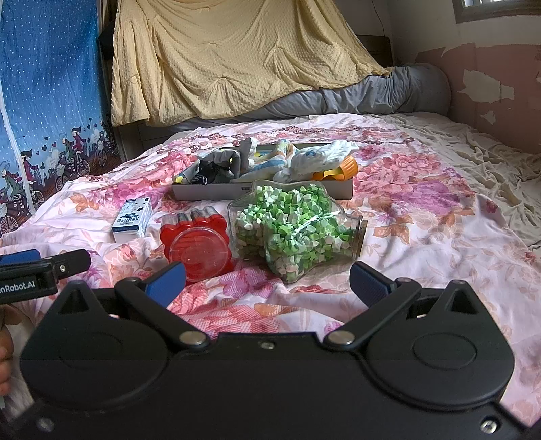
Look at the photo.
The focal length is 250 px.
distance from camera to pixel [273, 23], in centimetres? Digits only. 111.6
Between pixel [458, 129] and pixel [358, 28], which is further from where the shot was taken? pixel [358, 28]
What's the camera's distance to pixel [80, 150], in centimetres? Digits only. 99.5
